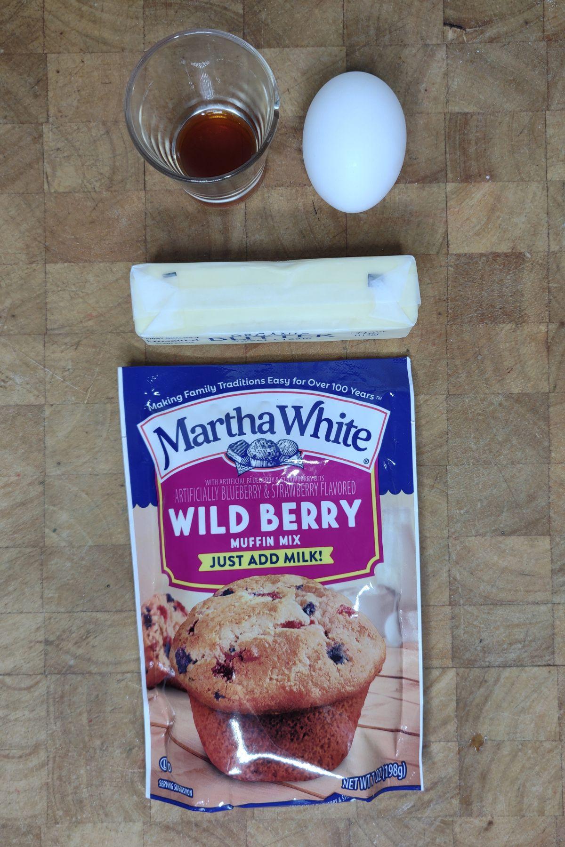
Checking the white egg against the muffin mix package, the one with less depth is the white egg.
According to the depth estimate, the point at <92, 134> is 296 millimetres from the camera.
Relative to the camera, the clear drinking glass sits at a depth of 278 millimetres.
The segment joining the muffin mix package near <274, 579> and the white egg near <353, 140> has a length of 184 millimetres.
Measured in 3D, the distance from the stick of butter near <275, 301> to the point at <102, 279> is 83 millimetres.
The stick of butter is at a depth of 274 millimetres.
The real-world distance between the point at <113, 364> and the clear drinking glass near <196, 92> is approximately 121 millimetres.
